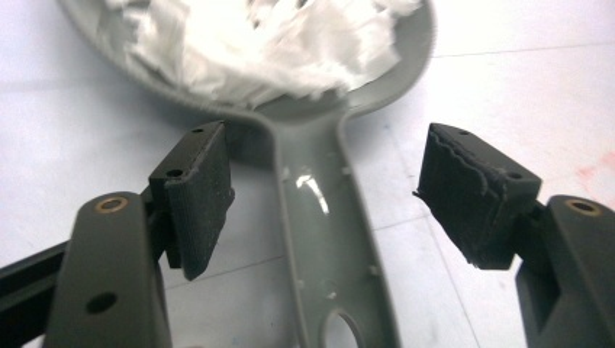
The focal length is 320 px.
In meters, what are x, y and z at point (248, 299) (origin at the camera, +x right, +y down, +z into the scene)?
(-0.023, 0.049, 0.122)

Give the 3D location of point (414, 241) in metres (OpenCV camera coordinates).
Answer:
(0.050, 0.031, 0.147)

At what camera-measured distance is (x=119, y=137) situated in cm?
13.3

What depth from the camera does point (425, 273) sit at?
0.463 ft

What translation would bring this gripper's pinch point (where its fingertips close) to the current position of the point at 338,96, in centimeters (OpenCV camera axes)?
(0.7, -2.4, 0.8)

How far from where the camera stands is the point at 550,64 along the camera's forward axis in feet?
0.732

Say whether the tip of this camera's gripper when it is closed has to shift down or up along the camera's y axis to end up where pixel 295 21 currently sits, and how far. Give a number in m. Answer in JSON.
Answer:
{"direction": "up", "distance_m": 0.052}

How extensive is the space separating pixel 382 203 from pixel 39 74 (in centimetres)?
16.1

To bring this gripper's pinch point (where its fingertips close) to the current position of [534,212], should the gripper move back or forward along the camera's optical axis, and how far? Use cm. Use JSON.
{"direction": "back", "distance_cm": 3.7}

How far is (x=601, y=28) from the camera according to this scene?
10.12 inches

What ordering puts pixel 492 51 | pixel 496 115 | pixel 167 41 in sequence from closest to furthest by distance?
pixel 167 41 < pixel 496 115 < pixel 492 51

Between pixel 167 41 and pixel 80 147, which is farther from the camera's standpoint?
pixel 80 147

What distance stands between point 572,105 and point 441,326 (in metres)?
0.182

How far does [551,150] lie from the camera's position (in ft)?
0.621

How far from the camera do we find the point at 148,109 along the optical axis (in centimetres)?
14.0

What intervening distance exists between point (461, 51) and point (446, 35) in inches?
0.59

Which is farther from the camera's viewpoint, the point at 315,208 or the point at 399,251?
the point at 399,251

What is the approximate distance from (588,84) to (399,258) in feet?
0.677

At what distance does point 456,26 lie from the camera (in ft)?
0.703

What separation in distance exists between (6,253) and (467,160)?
0.498ft

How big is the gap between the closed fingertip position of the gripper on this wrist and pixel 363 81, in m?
0.039

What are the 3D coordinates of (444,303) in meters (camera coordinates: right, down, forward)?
(0.060, 0.057, 0.137)

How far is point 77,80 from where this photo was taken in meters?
0.137

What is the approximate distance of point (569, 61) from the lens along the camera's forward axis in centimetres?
23.0

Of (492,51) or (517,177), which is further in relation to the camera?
(492,51)

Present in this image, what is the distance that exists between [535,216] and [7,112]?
0.601 ft

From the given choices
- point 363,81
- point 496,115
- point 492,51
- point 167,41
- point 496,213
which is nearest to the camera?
point 496,213
